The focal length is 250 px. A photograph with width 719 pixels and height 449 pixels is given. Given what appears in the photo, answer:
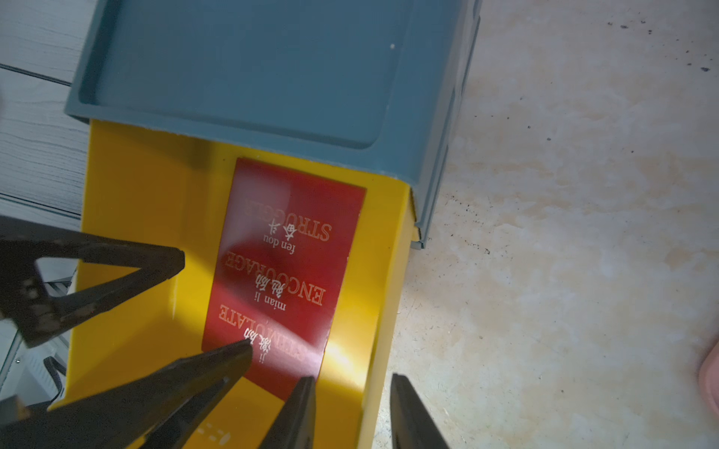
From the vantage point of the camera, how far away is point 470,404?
10.24 inches

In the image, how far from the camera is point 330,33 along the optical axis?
0.319 feet

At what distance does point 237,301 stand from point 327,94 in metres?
0.142

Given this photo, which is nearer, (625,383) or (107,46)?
(107,46)

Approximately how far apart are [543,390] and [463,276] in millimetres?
122

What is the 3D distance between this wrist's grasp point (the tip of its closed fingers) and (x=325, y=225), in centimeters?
8.6

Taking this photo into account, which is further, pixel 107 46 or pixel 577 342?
pixel 577 342

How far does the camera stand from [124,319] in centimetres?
17.3

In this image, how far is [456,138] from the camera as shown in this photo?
29.1 cm

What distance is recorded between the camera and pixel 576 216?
0.819ft

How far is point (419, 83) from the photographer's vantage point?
8.3cm

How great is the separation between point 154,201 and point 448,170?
276 millimetres

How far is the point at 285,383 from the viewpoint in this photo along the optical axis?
16.3cm

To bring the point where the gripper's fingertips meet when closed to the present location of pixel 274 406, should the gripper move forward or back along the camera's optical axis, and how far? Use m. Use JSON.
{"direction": "forward", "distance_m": 0.068}

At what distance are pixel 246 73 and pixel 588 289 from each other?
0.321 m

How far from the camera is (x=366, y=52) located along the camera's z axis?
0.301 ft

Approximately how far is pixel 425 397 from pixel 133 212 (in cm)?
30.4

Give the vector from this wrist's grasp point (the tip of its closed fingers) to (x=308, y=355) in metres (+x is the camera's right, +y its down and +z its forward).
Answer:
(-0.030, 0.019, 0.063)

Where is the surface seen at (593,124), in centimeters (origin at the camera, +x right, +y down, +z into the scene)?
(24.0, -10.5, 25.4)

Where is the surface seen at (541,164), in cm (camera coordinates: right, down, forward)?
(19.5, -7.0, 26.3)

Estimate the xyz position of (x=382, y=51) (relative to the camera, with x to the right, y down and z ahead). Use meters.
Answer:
(0.010, -0.061, 0.090)

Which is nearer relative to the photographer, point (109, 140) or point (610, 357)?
point (109, 140)

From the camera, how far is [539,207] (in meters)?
0.260

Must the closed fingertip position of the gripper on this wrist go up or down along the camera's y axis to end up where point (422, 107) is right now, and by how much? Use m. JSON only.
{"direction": "up", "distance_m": 0.090}

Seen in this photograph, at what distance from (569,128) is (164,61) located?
0.343m
